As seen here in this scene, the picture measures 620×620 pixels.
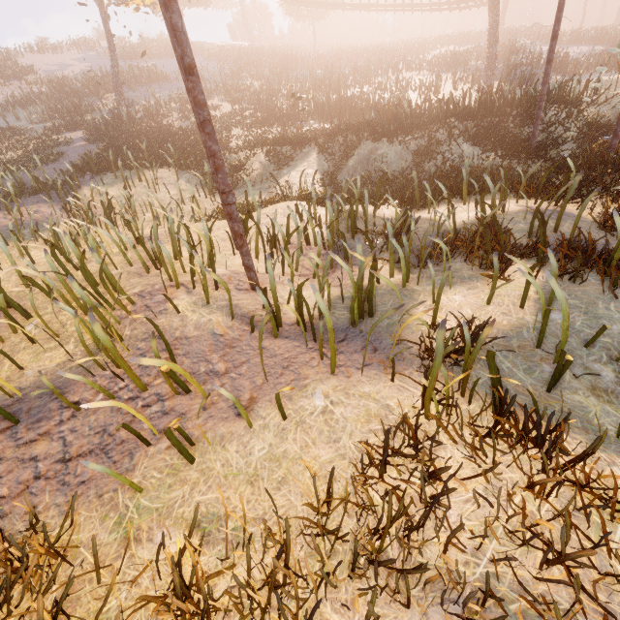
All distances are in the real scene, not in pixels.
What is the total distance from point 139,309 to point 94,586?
322 centimetres

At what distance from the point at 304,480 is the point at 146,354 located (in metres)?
2.55

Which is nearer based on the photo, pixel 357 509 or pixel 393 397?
pixel 357 509

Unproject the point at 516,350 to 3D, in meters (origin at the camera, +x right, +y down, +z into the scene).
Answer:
(2.42, 0.47, 3.62)

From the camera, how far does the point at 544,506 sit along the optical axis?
2160mm

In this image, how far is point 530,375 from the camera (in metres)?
3.32

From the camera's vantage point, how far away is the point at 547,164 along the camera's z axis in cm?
886

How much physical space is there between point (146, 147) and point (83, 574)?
16.7m

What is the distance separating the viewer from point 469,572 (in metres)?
1.95

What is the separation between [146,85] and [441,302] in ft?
115

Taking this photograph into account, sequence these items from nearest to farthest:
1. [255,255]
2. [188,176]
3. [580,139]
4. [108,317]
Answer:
[108,317] → [255,255] → [580,139] → [188,176]

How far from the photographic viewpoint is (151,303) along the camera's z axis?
464cm

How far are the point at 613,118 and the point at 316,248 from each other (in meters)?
13.6

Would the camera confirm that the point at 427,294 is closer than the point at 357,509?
No

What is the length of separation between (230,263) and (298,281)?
1530 millimetres

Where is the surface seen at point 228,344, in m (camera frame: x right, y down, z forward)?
(-1.09, 0.46, 4.12)

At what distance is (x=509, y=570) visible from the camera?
1924 mm

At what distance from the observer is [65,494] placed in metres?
2.97

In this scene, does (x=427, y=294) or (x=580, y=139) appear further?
(x=580, y=139)

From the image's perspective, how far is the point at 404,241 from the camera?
489 centimetres

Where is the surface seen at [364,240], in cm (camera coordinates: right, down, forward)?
(110, -139, 621)

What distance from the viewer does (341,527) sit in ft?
7.06

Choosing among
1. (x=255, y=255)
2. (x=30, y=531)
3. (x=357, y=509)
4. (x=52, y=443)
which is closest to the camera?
(x=357, y=509)
